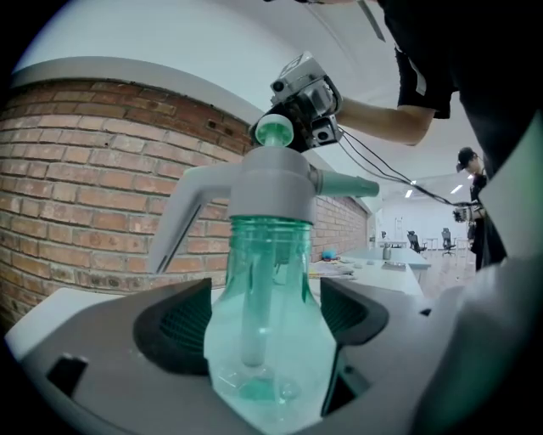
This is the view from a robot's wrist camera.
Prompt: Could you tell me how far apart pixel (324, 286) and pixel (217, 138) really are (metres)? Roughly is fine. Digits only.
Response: 0.57

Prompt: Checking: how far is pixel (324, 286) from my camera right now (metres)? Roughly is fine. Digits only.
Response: 0.08

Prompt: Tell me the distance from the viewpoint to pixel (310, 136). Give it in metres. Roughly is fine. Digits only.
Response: 0.19

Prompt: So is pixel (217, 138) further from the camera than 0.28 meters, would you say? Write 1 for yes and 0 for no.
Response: 1

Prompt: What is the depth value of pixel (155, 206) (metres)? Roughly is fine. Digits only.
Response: 0.30

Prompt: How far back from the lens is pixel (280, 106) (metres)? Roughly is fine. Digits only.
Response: 0.16

